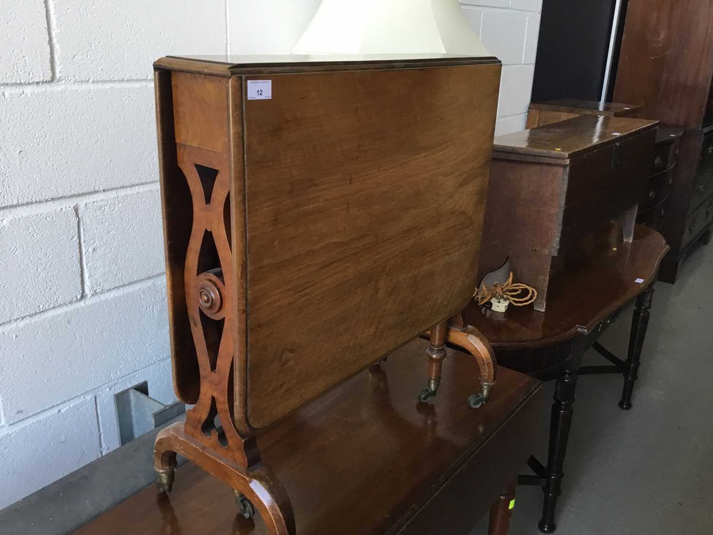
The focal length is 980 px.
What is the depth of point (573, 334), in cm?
255.2
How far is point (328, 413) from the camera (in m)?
2.117
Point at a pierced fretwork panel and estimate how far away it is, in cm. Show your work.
Position in the image: (211, 297)
Endpoints: (202, 149), (219, 449)
Span in the image = sqrt((219 - 202)**2 + (449 - 149)**2) = 300 px
Physical span ~ 51.3 cm
Depth = focal length * physical span / span in the image = 980 * 51.3 / 300 = 167.6 cm
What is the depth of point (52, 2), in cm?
192.5
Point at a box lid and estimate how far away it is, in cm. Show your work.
Position in the image: (568, 138)
Endpoints: (493, 152), (657, 122)
Span in the image = sqrt((657 - 493)**2 + (152 - 122)**2) = 167 px
Physical span ~ 47.4 cm
Depth = focal length * physical span / span in the image = 980 * 47.4 / 167 = 278.2 cm
